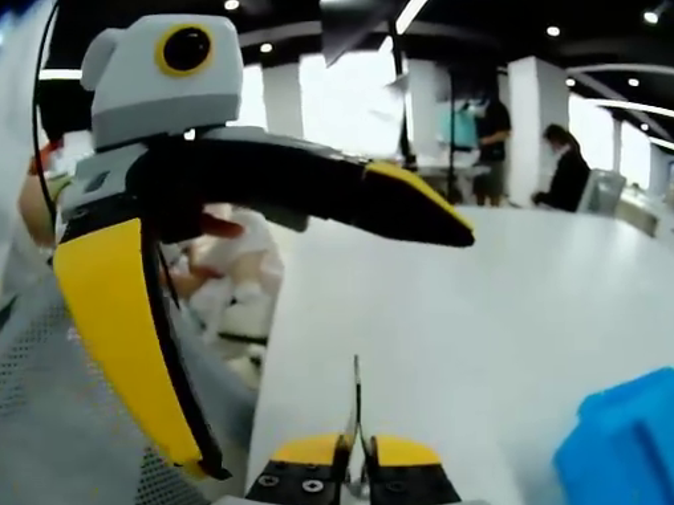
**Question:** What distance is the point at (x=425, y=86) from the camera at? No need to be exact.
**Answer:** 3.33 metres

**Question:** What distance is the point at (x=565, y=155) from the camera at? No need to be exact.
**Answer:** 1.12 metres

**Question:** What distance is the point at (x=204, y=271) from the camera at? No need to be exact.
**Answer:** 0.86 metres

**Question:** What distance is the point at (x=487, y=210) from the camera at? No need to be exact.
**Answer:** 0.65 metres

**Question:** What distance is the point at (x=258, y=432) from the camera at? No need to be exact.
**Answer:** 0.16 metres

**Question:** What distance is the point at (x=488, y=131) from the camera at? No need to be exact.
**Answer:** 1.83 metres

